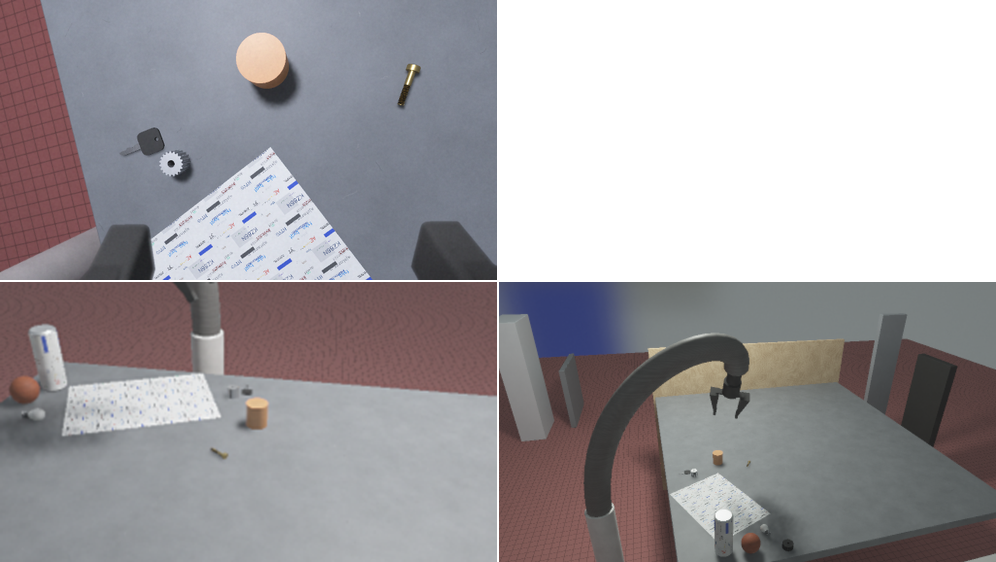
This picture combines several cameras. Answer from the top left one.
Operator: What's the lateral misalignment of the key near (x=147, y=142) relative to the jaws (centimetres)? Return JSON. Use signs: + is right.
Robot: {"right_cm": -10.7}
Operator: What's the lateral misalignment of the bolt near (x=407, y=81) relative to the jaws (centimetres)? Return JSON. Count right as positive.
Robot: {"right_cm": 13.2}
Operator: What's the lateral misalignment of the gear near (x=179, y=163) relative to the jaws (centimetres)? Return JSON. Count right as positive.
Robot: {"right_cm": -7.0}
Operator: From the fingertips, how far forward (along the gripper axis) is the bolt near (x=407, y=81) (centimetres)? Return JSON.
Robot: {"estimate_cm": 23.5}
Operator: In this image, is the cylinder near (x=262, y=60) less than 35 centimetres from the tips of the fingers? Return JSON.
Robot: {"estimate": true}
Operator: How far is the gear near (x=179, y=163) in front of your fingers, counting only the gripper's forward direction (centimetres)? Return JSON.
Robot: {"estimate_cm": 22.6}
